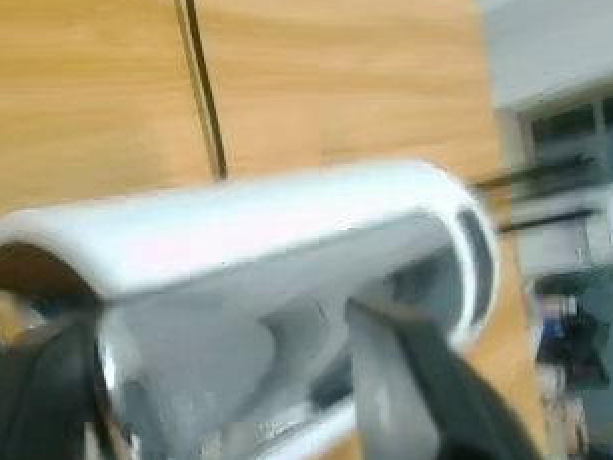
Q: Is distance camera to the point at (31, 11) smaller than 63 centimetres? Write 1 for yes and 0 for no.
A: 1
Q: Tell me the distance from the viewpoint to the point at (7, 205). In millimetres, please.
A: 317 millimetres
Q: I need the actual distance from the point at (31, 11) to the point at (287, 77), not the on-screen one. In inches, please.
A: 9.6 inches
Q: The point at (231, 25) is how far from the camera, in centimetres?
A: 50.5 centimetres
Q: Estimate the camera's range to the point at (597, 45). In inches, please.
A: 93.3 inches
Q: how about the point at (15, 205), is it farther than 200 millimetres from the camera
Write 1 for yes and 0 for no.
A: 1
